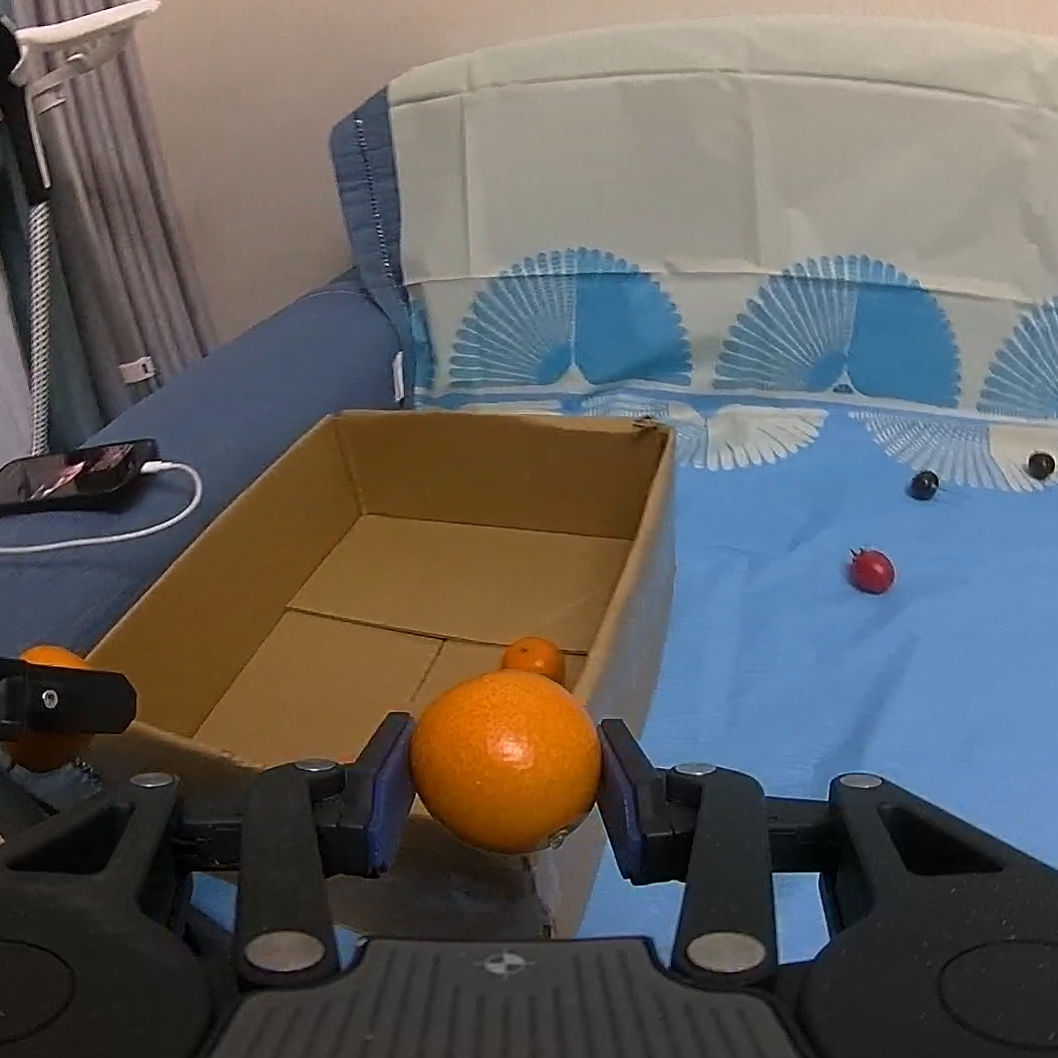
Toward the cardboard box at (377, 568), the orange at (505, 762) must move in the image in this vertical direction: up.
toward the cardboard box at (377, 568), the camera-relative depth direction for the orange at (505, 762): farther
